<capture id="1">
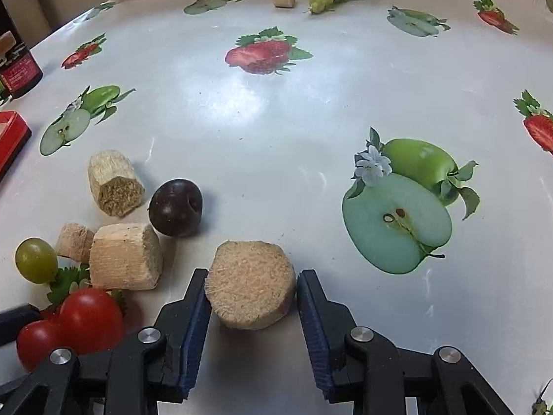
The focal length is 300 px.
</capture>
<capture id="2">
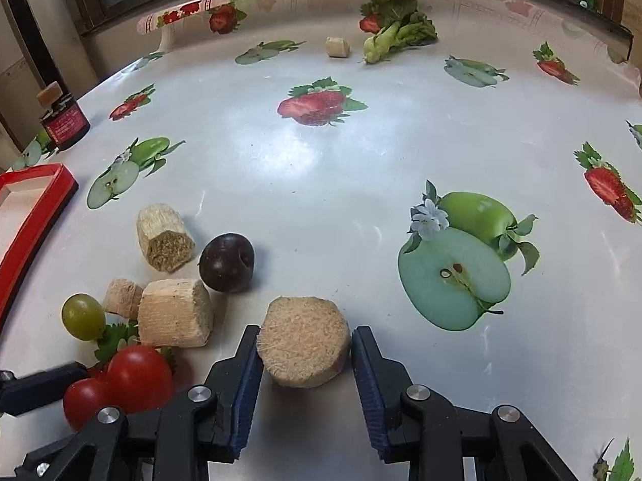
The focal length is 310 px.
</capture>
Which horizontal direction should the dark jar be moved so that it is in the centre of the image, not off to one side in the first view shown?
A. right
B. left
A.
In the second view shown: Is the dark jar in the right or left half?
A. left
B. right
A.
